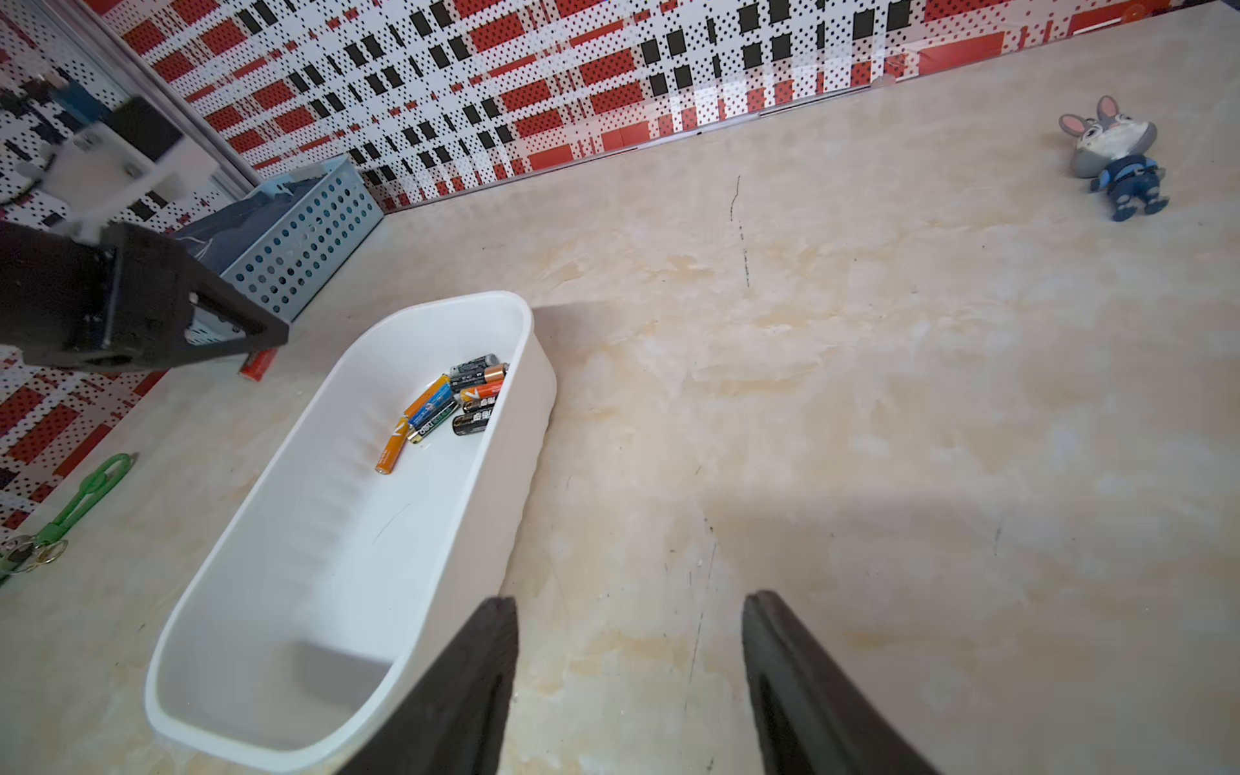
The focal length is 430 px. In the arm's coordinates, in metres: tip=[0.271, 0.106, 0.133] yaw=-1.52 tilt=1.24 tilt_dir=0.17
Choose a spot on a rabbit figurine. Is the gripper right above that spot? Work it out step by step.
Rabbit figurine: at (1113, 143)
Going straight down, the gripper lands at: (721, 722)
Gap right in the picture ≈ 0.278 m
Gap up in the picture ≈ 0.247 m
Picture right, in the arm's axes = (cos(yaw), sin(yaw)) = (cos(-1.52), sin(-1.52)) = (0.051, -0.999)
Picture up, in the arm's axes = (-sin(yaw), cos(yaw)) = (0.999, 0.051)
Move = gap right · picture right + gap up · picture up = 0.278 · (0.051, -0.999) + 0.247 · (0.999, 0.051) = (0.261, -0.265) m
Goal = tip + move = (0.271, 0.106) + (0.261, -0.265) = (0.532, -0.159) m
Length of the move = √(0.261² + (-0.265)²) = 0.372 m
Lined up (within 0.02 m)? 0.372 ≥ 0.02, so no
